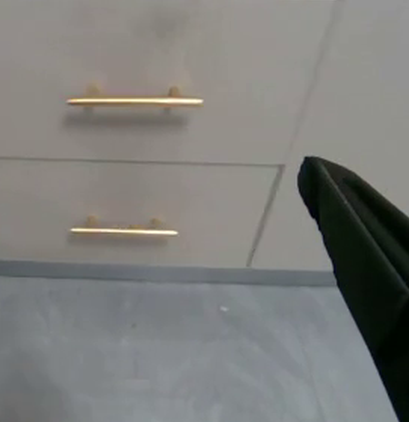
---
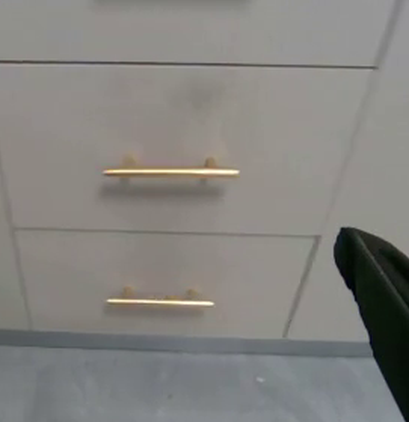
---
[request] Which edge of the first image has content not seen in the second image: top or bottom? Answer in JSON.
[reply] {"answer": "bottom"}
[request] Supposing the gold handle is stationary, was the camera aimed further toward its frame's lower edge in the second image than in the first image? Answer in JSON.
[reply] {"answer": "no"}
